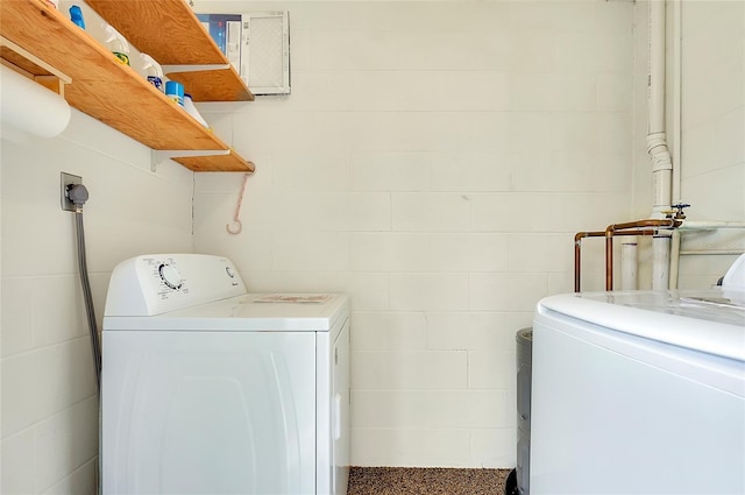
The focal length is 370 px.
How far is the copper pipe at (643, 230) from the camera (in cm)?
145.4
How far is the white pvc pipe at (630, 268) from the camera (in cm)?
167.1
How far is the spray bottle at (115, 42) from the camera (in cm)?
101.3
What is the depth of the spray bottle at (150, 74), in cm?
114.2
